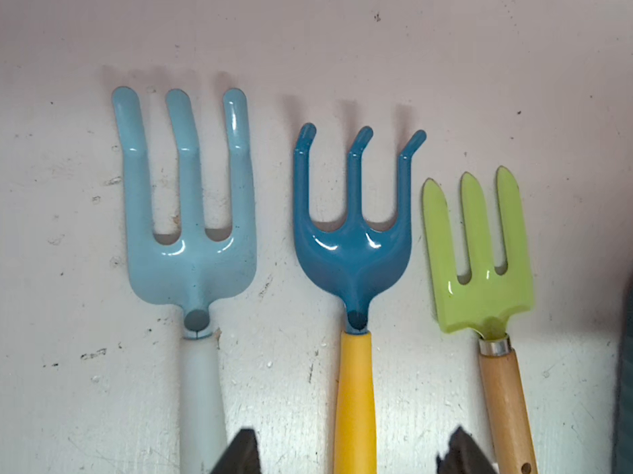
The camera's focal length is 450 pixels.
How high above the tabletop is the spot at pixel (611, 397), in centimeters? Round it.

0 cm

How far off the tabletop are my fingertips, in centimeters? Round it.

16 cm

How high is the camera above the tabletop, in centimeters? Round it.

25 cm

